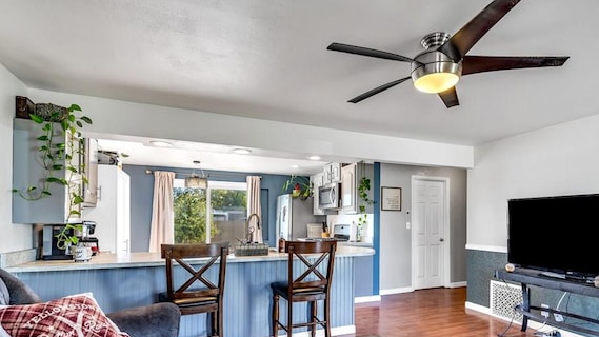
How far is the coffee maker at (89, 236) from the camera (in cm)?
330.2
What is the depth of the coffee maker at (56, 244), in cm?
273.8
